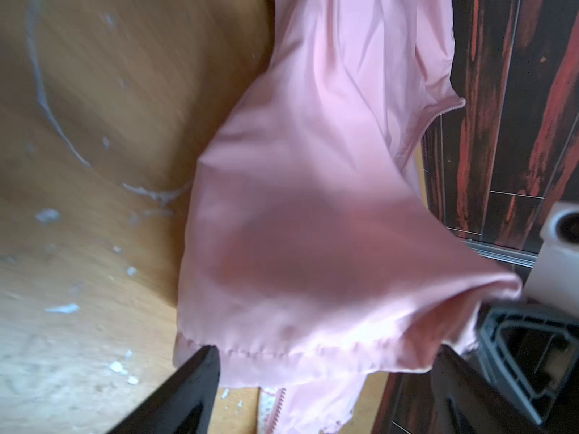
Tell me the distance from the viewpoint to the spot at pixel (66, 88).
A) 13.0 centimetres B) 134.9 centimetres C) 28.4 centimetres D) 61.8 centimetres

A

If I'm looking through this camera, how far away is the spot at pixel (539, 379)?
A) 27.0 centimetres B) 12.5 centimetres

B

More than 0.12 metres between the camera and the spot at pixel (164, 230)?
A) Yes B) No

A

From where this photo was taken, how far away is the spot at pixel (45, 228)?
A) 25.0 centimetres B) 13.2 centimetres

B

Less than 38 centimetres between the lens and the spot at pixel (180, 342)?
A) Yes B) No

A

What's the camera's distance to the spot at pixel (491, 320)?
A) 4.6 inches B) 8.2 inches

A

